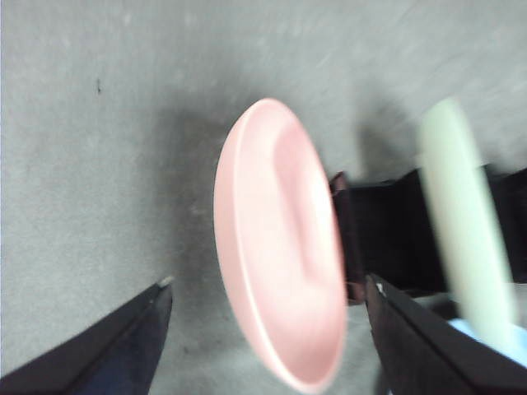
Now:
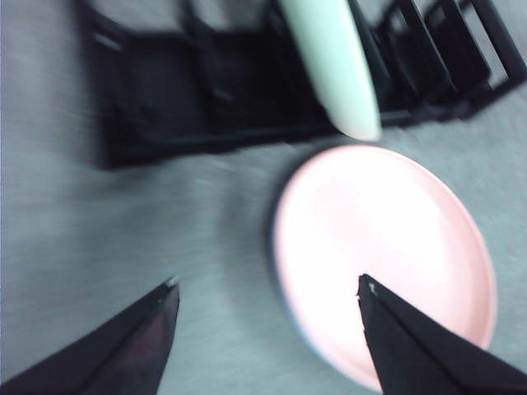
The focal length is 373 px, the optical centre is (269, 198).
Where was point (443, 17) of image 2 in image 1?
out of view
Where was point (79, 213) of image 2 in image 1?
[228, 358]
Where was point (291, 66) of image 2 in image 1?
[420, 232]
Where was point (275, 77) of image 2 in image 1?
[402, 233]
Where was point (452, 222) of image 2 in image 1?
out of view
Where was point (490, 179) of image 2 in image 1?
out of view
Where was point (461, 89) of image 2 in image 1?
out of view
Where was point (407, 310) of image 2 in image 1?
on the gripper
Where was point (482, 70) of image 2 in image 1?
out of view
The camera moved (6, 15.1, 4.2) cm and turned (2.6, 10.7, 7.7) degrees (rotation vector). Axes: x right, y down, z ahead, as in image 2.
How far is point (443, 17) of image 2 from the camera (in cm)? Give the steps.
In image 1: out of view, so can't triangulate
Depth ≈ 40.2 cm
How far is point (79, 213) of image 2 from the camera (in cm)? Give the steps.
In image 1: (228, 358)
Lens distortion: small
Corrected for the turn = (228, 358) rotated by (-2.6, -10.7, -7.7) degrees = (178, 393)
Parallax in y = 393 − 213 = 180 px
Pixels from centre = 393 − 198 = 195 px
Depth = (focal length × move down − pixels from centre × move ahead) / parallax = (373 × 15.1 − 195 × 4.2) / 180 = (5632.3 − 819) / 180 = 4813.3 / 180 = 26.7 cm
